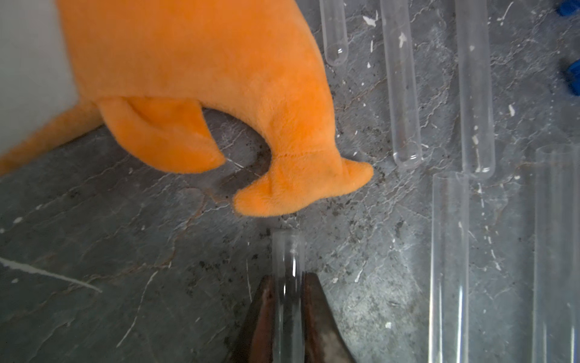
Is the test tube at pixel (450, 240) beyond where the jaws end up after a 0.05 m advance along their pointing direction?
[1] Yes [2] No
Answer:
2
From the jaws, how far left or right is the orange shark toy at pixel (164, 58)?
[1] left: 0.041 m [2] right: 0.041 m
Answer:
1
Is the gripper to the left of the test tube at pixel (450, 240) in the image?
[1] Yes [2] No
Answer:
1
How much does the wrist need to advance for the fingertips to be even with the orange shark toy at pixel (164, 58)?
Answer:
0.013 m
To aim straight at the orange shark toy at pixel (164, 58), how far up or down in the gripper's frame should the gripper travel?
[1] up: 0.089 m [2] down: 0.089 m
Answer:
1
